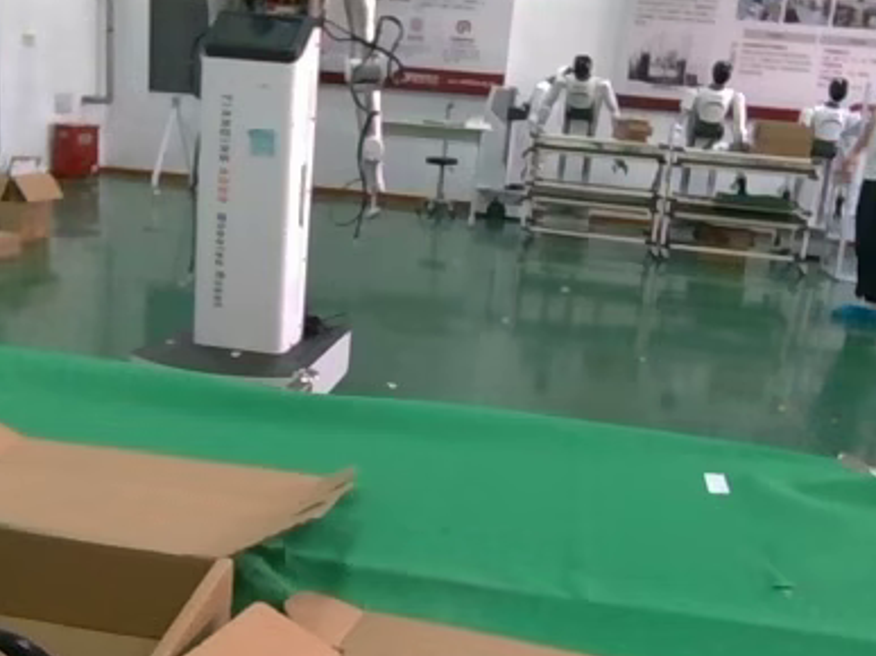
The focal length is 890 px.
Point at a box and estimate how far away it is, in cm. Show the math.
Location: (777, 136)
Edges: (754, 136), (812, 142)
Size in the image = √((812 − 754)² + (142 − 136)²) = 58 px
Physical size ≈ 39.2 cm
Depth = focal length × physical size ÷ size in the image = 890 × 39.2 ÷ 58 = 601.5 cm
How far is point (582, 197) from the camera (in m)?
6.468
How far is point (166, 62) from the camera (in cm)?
675.1
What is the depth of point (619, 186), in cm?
650.1
